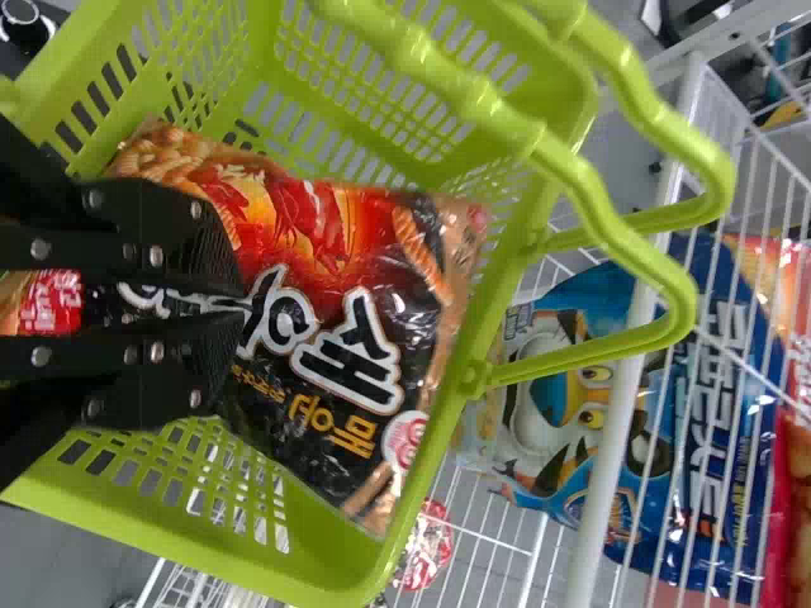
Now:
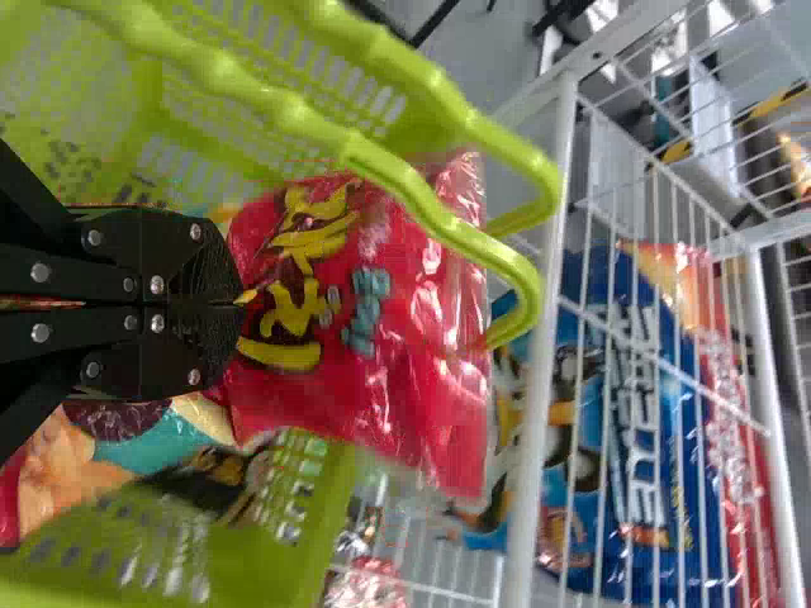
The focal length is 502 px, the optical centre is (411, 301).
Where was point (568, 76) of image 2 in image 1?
[698, 56]
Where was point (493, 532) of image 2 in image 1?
[548, 497]
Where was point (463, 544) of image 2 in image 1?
[513, 499]
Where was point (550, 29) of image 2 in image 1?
out of view
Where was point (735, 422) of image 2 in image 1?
out of view
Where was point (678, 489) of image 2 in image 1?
[745, 489]
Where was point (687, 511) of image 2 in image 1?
[749, 510]
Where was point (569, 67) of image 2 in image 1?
[700, 46]
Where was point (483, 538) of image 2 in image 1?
[537, 500]
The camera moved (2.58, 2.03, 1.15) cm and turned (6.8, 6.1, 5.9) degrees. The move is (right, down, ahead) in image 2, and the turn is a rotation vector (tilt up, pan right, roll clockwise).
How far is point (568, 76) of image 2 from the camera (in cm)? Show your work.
In image 1: (698, 56)
Lens distortion: small
Corrected for the turn = (698, 56) rotated by (-6.8, -6.1, -5.9) degrees = (598, 113)
Disparity in y = 113 - 76 = 37 px
Pixels from centre = 113 - 301 = -188 px
Depth = (focal length × move down - pixels from centre × move ahead) / disparity = (502 × 2.03 - (-188) × 1.15) / 37 = (1019.06 - (-216.2)) / 37 = 1235.26 / 37 = 33.4 cm
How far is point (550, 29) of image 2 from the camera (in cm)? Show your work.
In image 1: out of view, so can't triangulate
Depth by eye ≈ 229.8 cm
